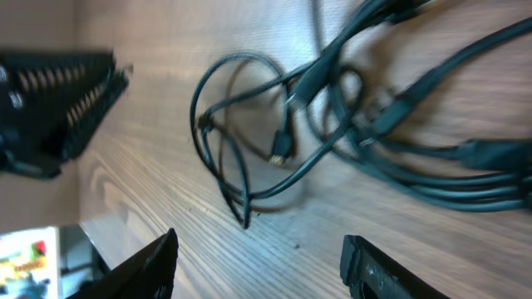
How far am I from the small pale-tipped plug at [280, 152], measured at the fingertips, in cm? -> 13.1 cm
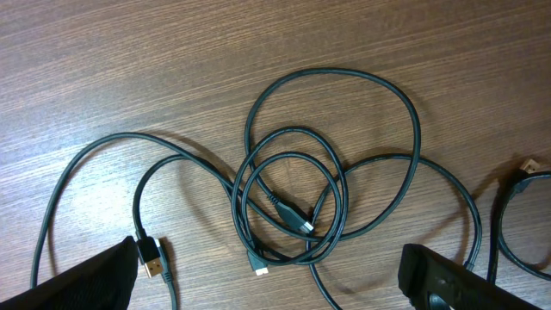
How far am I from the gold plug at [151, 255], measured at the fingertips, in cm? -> 22.3 cm
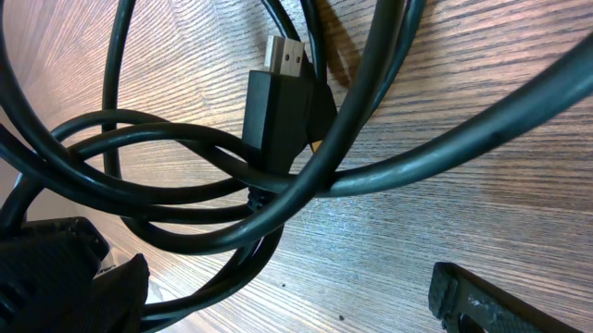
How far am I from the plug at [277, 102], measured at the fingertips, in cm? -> 5.4 cm
